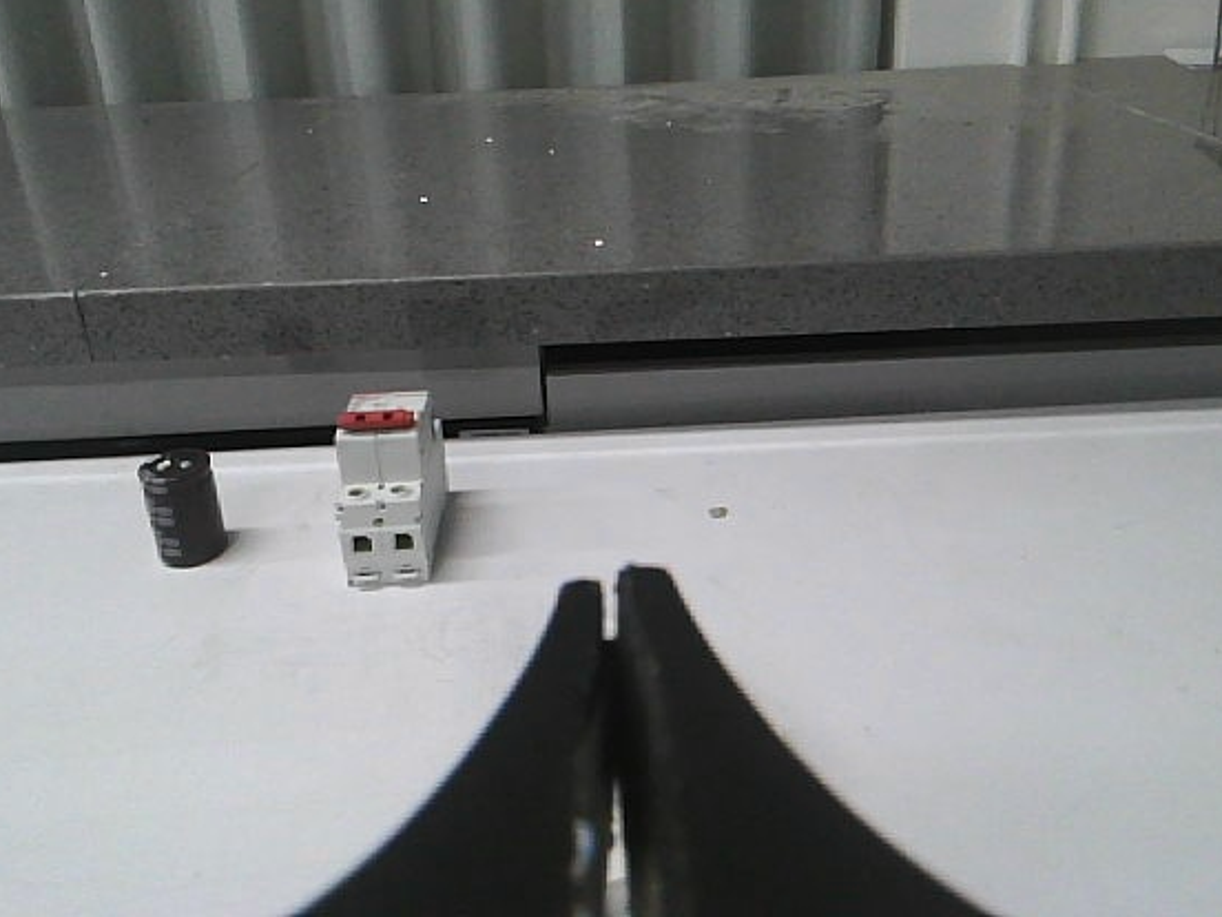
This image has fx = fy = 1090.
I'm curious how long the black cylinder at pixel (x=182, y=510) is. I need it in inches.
2 in
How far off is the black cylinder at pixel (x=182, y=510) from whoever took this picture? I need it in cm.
48 cm
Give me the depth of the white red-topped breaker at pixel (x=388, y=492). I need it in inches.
18 in
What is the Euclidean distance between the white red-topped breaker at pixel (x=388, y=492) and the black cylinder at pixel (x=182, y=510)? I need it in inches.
4 in
